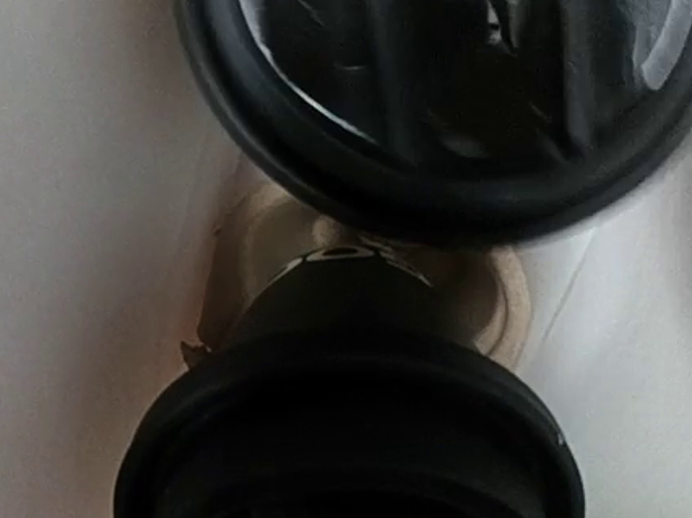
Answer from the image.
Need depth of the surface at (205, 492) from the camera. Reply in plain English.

Its depth is about 6.4 cm.

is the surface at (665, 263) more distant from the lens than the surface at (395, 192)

Yep

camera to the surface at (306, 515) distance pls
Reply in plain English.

About 6.4 cm from the camera.

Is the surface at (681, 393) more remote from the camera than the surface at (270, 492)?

Yep

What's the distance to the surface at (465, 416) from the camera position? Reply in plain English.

Somewhere near 7.4 cm.

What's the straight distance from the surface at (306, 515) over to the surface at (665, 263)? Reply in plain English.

About 16.0 cm, straight-line.

